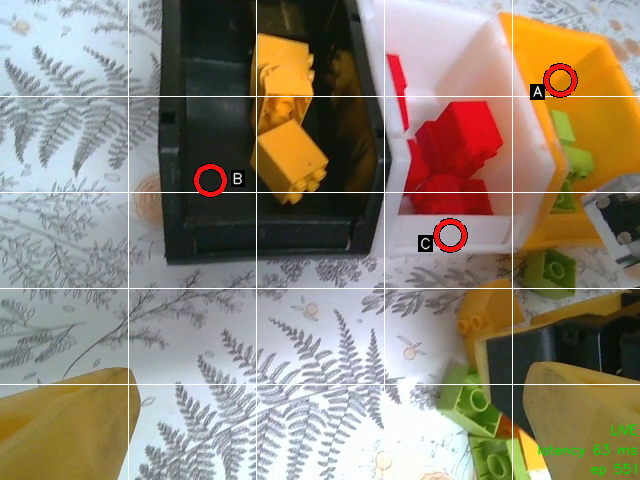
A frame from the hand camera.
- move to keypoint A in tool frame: Right by 22.0 cm / up by 4.9 cm / forward by 32.3 cm
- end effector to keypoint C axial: 16.4 cm
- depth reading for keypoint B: 26.1 cm
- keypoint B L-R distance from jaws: Left by 7.8 cm
